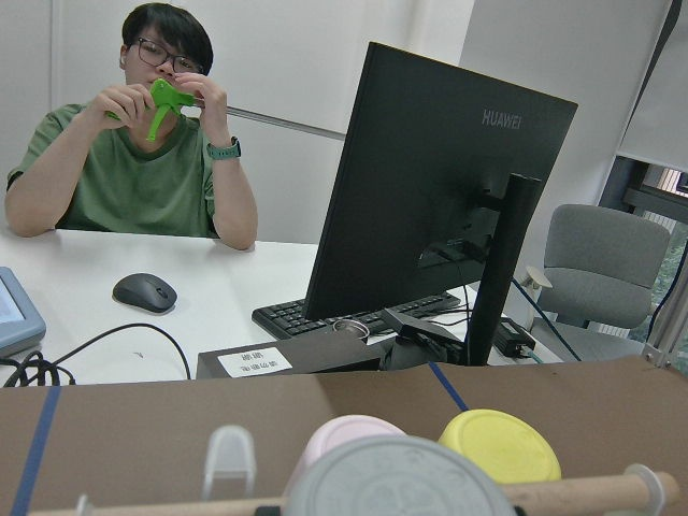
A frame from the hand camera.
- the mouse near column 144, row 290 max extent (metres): 0.099
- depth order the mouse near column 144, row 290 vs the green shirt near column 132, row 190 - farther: green shirt
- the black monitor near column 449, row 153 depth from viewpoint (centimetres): 62.2
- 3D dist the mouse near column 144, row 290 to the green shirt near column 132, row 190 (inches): 15.4
